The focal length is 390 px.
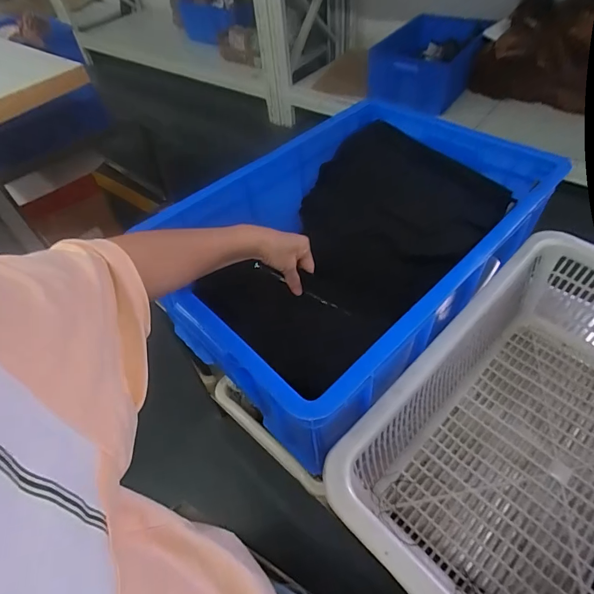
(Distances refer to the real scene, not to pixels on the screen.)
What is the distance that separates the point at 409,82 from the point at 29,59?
133.0 cm

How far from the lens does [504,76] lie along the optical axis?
1.68 meters

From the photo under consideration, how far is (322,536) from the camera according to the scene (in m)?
0.87

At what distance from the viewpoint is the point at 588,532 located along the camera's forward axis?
1.395 ft

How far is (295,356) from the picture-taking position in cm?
57.2

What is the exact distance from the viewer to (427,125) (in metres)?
0.65

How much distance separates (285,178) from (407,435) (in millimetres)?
429

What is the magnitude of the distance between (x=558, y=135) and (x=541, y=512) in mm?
1595

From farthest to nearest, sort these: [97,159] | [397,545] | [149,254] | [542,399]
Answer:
[97,159], [542,399], [149,254], [397,545]

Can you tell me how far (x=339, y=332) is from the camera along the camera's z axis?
1.850 ft

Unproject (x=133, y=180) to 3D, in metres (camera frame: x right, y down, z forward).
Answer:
(-0.713, -0.509, 1.694)

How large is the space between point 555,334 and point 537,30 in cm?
162.5

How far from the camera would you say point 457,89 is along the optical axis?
176.7 cm

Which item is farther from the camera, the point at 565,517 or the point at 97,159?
the point at 97,159

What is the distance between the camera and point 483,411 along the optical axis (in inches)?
20.29

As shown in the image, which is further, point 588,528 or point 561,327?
point 561,327

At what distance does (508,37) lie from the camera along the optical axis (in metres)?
1.67

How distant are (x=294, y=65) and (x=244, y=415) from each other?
89.83 inches

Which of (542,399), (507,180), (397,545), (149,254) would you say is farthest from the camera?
(507,180)

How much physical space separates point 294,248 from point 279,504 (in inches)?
27.44

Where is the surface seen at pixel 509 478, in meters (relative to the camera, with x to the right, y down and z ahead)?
(0.254, 0.217, 0.464)

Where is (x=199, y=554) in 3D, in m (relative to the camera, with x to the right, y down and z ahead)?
(-0.077, 0.204, 0.307)

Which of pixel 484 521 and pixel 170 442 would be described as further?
pixel 170 442
